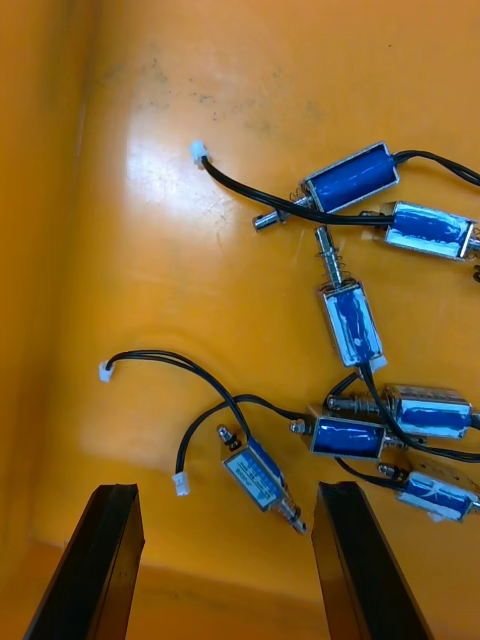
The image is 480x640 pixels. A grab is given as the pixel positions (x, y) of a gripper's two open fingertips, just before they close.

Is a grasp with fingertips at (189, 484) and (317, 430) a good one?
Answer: No

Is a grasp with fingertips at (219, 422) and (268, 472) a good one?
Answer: No

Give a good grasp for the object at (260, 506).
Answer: [[246, 501], [295, 455]]

